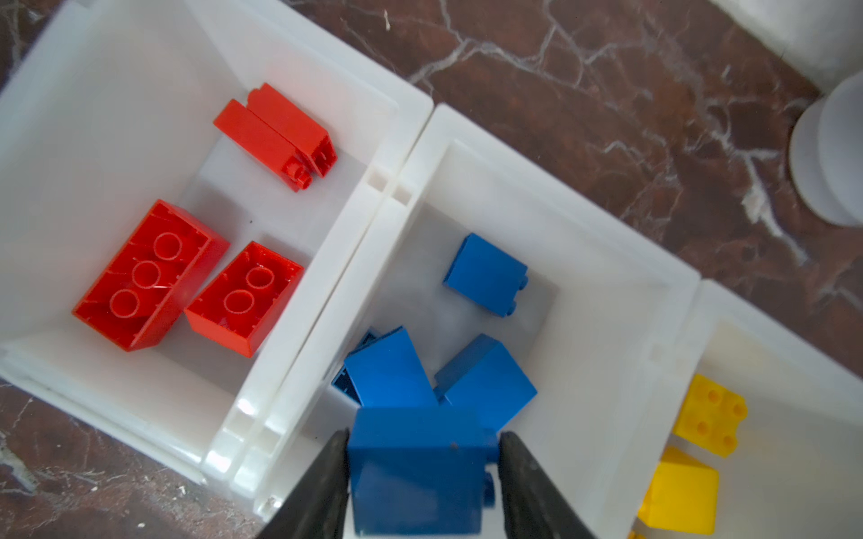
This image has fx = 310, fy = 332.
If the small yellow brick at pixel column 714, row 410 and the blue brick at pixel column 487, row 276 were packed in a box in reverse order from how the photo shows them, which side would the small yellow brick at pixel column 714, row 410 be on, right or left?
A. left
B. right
A.
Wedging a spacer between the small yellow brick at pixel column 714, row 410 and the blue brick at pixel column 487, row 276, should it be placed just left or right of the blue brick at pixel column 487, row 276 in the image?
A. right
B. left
A.
